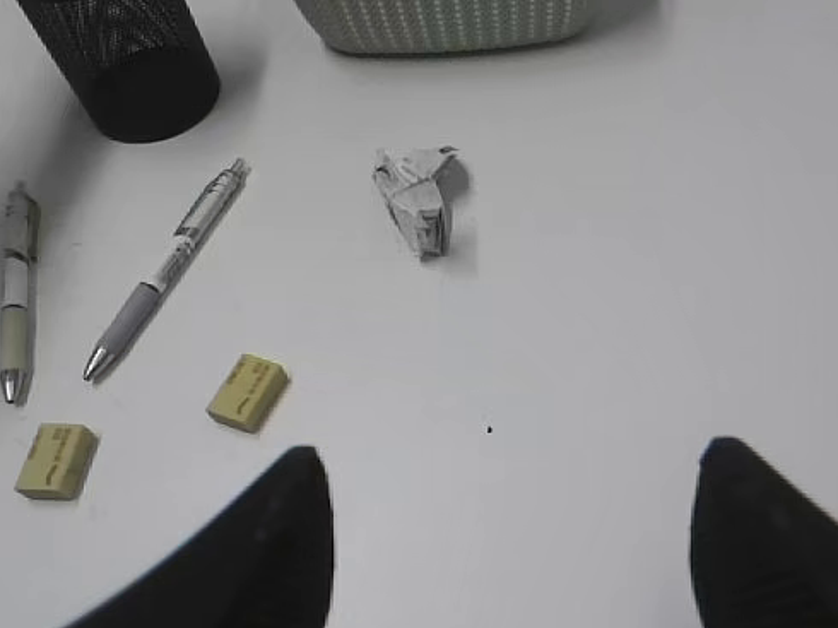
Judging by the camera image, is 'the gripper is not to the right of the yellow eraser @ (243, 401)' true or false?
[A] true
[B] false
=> B
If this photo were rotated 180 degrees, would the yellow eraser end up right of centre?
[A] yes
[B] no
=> A
